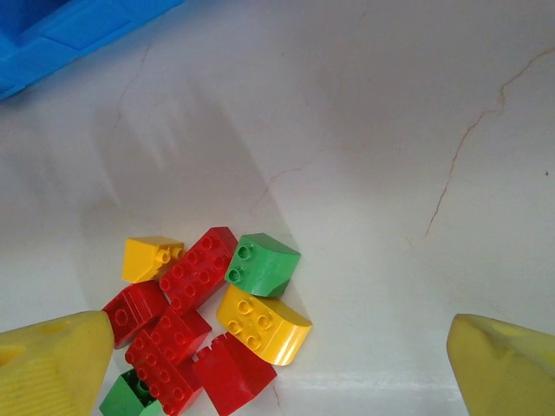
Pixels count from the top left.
Estimate the distance from the fingertips to the small green brick near <263, 264>.
1. 5 inches 2. 8 inches
1. 5 inches
Robot, how far are your fingertips from the yellow brick near <264, 324>?
1. 5 inches 2. 2 inches 3. 11 inches
1. 5 inches
